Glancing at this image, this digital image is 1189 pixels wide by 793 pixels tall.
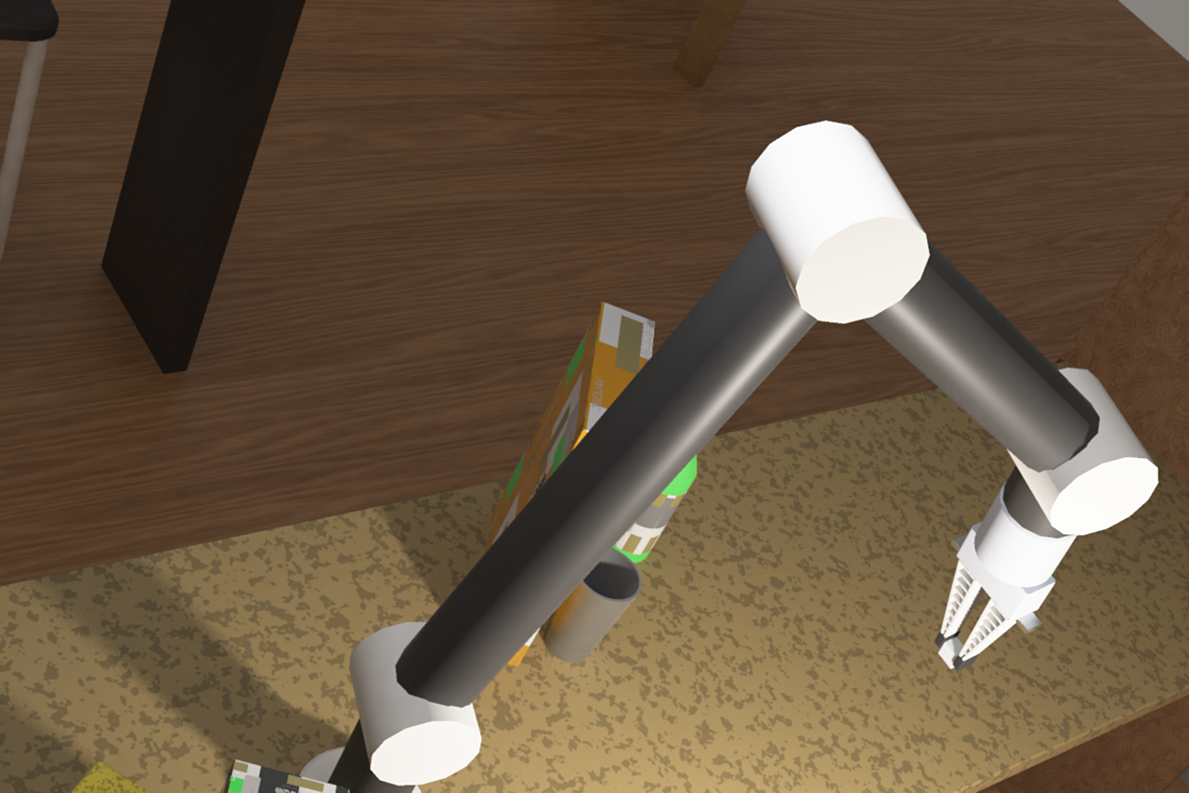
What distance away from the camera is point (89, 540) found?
2.38m

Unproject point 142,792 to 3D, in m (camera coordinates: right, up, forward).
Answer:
(-0.370, -0.325, 1.374)

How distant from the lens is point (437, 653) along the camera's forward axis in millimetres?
1285

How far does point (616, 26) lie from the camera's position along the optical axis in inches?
163.61

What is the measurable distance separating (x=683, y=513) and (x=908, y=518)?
32.9 cm

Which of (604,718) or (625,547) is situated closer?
(604,718)

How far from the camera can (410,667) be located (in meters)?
1.30

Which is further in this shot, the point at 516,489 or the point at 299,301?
the point at 299,301

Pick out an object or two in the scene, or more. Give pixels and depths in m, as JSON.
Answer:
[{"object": "cup", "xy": [592, 609], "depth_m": 1.631}]

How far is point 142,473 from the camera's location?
8.244 feet

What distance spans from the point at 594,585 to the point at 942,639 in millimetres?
361

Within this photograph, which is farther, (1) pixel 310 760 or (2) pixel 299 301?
(2) pixel 299 301

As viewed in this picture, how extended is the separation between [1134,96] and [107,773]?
14.701 ft

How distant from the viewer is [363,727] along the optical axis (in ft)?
4.37

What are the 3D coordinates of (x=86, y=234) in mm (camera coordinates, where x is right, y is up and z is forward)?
(-862, 275, 2848)

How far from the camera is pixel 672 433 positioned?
114.5 cm

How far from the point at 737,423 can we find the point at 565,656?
1.53 meters

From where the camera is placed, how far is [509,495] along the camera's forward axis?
1.73 metres
